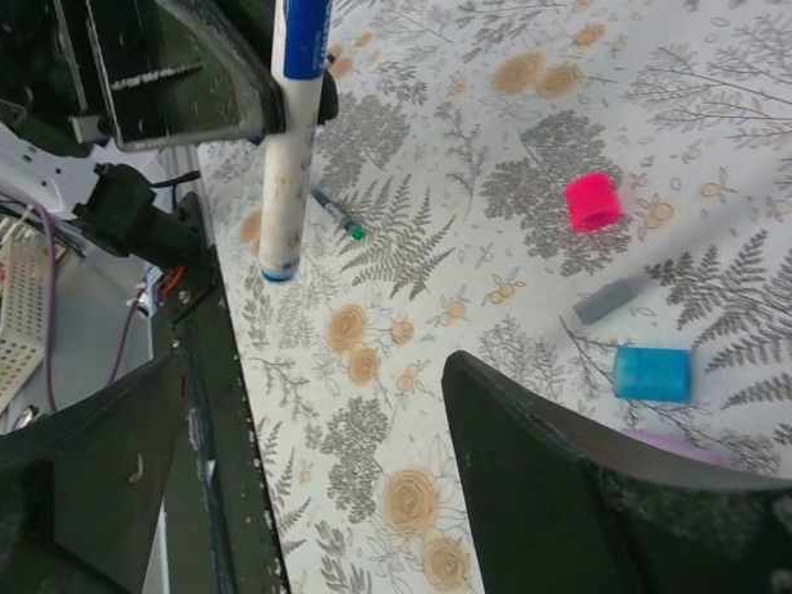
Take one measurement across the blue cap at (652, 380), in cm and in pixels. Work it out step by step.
Physical size ≈ 2.5 cm
Edge pixels: (651, 399), (654, 348)
Size in pixels = sqrt((654 - 651)^2 + (399 - 348)^2) = 51 px
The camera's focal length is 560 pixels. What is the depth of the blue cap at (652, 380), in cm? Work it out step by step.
Distance from the camera = focal length * physical size / size in pixels = 560 * 2.5 / 51 = 27.5 cm
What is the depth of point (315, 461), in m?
0.405
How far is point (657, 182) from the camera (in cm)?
31.5
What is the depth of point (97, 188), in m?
0.570
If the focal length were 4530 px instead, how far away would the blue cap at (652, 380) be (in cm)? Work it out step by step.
Distance from the camera = focal length * physical size / size in pixels = 4530 * 2.5 / 51 = 222.1 cm
